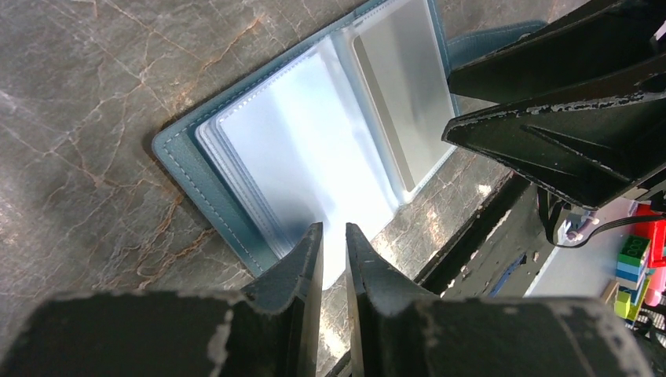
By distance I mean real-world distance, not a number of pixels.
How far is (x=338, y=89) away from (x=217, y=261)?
0.09m

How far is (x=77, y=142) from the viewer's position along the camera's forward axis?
10.0 centimetres

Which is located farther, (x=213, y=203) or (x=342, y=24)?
(x=342, y=24)

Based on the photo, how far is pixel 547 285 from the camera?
1.291 ft

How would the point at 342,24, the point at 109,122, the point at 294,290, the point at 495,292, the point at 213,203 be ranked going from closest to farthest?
1. the point at 294,290
2. the point at 109,122
3. the point at 213,203
4. the point at 342,24
5. the point at 495,292

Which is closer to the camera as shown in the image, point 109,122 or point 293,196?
point 109,122

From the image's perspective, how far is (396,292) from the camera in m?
0.08

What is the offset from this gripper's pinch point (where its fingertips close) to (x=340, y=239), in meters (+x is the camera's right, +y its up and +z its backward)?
(0.003, -0.006, -0.019)

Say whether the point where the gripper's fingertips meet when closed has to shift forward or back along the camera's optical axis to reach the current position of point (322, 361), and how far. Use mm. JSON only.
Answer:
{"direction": "forward", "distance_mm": 34}

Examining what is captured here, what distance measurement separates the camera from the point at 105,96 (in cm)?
10.2

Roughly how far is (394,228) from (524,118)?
8.9 centimetres

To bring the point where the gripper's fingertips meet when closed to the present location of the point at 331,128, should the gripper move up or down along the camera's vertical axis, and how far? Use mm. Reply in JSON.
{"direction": "up", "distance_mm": 45}

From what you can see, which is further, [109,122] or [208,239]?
[208,239]

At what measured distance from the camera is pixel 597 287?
561 mm

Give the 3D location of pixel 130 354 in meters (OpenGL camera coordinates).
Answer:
(-0.019, -0.015, -0.030)

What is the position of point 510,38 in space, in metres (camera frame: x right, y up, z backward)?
(0.120, 0.106, -0.236)

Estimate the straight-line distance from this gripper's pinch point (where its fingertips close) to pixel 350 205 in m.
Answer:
0.02

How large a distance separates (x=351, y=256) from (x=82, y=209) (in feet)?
0.28

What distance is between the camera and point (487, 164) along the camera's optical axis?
0.26 metres

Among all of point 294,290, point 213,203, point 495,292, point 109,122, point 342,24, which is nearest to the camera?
point 294,290

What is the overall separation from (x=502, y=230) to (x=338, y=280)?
0.18 meters

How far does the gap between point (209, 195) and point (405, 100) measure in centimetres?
10.9

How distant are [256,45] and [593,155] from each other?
152 mm

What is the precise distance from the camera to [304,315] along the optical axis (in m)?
0.07

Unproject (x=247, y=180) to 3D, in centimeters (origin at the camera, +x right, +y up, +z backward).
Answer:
(-3.5, 0.4, -13.0)

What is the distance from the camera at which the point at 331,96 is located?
148mm

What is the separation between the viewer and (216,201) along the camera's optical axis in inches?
5.00
